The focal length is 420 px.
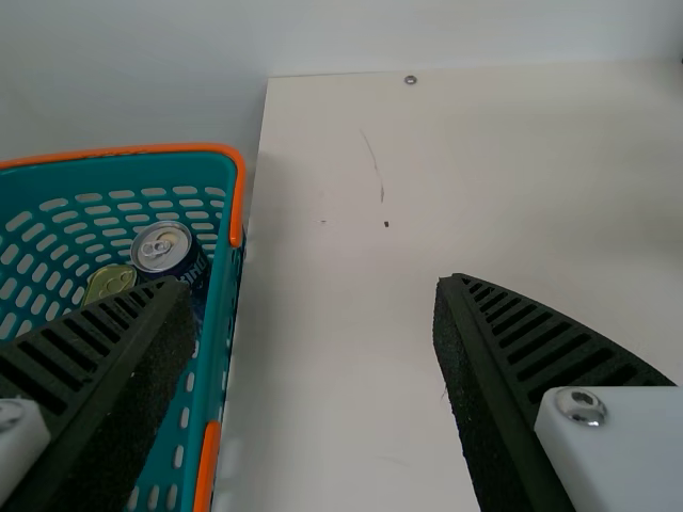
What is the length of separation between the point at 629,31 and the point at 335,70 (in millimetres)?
331

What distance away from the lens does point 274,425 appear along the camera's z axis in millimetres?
299

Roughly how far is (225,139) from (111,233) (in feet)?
0.665

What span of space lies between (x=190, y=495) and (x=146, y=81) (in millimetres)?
474

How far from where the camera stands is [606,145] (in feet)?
1.376

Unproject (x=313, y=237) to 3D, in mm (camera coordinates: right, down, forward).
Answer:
(-26, -11, 382)

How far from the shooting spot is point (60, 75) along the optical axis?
500 millimetres

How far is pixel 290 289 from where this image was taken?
1.165ft

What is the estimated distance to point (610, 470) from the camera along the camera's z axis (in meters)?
0.057

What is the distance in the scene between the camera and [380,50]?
1.568ft

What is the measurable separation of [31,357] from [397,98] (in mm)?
454

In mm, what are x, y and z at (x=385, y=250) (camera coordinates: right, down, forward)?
(39, 1, 370)

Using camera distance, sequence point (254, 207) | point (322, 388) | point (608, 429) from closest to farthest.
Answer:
point (608, 429) → point (322, 388) → point (254, 207)

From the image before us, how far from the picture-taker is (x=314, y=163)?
42.9 centimetres

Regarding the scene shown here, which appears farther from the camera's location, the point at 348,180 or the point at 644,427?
the point at 348,180

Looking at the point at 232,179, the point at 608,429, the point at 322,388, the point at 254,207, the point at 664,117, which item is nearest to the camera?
the point at 608,429

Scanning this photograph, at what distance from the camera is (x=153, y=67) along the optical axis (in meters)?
0.493

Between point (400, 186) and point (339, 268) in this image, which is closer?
point (339, 268)

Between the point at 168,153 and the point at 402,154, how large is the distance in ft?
0.756

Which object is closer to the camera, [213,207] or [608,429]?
[608,429]

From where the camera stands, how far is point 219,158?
1.234 ft

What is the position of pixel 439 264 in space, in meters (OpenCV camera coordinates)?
(0.084, 0.012, 0.360)

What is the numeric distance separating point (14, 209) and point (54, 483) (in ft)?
1.501
